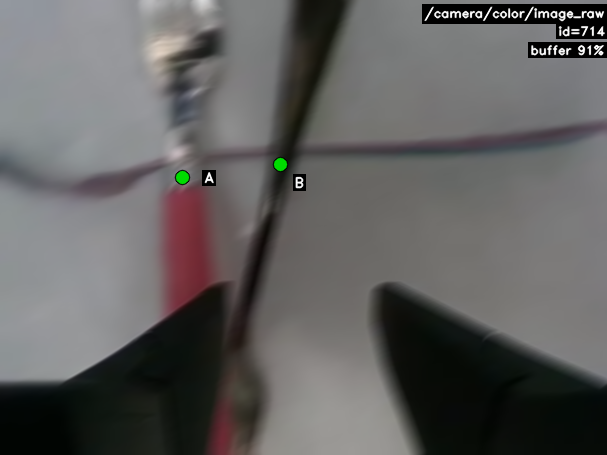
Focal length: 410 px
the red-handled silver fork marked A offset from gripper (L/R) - 4.0 cm left
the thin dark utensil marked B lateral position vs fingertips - 0.5 cm left
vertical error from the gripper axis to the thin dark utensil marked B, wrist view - 2.8 cm up
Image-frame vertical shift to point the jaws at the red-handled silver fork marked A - Up
